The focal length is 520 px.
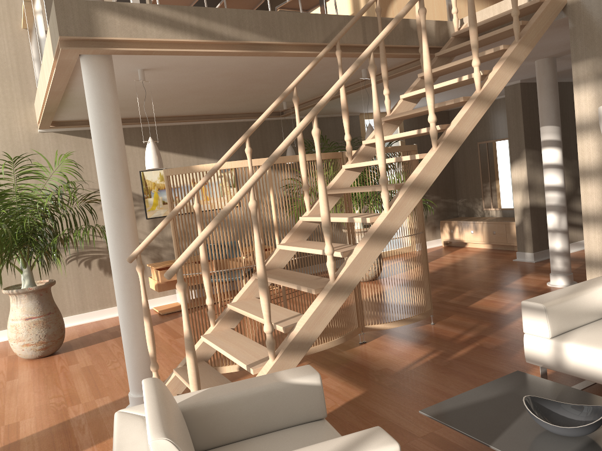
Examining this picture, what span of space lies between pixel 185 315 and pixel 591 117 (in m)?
3.15

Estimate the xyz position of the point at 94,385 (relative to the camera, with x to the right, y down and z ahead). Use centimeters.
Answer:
(-167, 129, 421)

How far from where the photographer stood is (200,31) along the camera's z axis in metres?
3.56

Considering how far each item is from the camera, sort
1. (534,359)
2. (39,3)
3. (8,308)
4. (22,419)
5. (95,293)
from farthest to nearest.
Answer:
(95,293), (8,308), (39,3), (22,419), (534,359)

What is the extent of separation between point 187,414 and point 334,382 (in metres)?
1.73

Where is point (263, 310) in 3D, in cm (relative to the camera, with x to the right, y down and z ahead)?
(-19, 44, 268)

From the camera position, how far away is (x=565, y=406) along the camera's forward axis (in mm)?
2217

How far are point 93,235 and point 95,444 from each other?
96.6 inches

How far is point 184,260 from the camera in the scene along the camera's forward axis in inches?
96.9

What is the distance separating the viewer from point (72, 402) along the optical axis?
3.90 m

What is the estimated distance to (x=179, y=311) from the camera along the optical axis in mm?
6502

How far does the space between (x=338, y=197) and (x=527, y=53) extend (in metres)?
1.64

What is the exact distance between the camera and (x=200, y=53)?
362 centimetres

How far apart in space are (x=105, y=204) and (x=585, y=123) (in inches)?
135

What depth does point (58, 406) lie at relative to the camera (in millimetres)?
3862

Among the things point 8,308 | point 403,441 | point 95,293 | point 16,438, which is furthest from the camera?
point 95,293

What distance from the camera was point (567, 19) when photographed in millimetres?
3869

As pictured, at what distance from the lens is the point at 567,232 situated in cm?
552

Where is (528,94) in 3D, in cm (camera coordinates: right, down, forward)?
(299, -172, 686)

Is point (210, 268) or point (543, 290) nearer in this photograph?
point (543, 290)

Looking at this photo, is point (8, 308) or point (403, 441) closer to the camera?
point (403, 441)

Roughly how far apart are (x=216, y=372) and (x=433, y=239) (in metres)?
6.69
